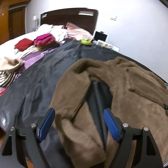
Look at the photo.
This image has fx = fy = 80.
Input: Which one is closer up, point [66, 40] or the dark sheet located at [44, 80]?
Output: The dark sheet located at [44, 80]
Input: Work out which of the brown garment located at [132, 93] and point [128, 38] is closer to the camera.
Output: The brown garment located at [132, 93]
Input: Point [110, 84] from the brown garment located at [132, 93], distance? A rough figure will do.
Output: 89 mm
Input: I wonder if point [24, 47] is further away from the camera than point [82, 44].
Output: Yes
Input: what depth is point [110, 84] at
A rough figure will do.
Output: 238 mm
